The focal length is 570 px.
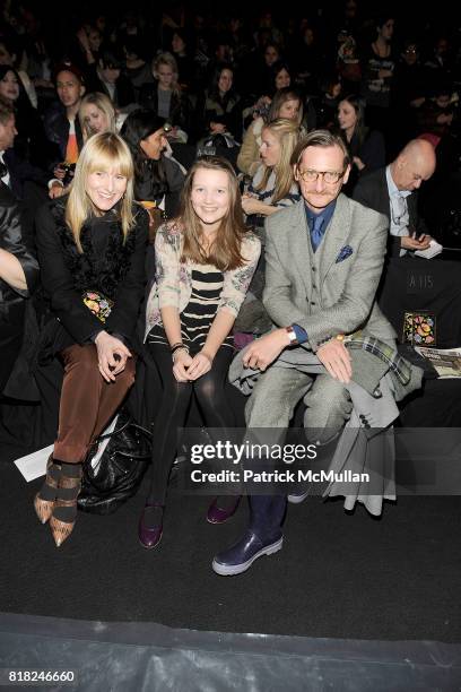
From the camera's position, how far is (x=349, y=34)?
24.0ft

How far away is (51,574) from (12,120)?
86.3 inches

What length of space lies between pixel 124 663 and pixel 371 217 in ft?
5.87

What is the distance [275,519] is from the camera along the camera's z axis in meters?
2.19

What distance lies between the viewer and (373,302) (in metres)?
2.41

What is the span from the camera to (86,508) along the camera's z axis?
237 centimetres

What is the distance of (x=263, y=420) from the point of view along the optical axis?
220 cm

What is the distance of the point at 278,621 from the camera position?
1.90 meters

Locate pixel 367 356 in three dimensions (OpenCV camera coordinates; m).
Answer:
(0.53, 0.04, 2.22)

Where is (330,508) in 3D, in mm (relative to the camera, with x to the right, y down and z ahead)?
(436, 706, 2488)

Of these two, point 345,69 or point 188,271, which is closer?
point 188,271

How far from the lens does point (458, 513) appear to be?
2465 millimetres

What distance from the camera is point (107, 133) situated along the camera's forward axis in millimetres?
2354

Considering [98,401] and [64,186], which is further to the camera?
[64,186]

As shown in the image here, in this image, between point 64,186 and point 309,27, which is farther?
point 309,27

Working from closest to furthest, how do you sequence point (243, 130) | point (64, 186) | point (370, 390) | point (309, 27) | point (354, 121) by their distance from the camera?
point (370, 390), point (64, 186), point (354, 121), point (243, 130), point (309, 27)

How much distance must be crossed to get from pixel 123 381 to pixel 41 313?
1.91 ft

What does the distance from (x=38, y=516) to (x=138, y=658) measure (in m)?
0.83

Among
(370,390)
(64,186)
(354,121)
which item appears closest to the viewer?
(370,390)

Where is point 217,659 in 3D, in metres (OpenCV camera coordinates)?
(-0.04, 0.92, 1.67)

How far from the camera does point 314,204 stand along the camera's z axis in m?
2.28

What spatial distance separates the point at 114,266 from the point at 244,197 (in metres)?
1.19

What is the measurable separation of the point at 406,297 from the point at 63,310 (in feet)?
5.60
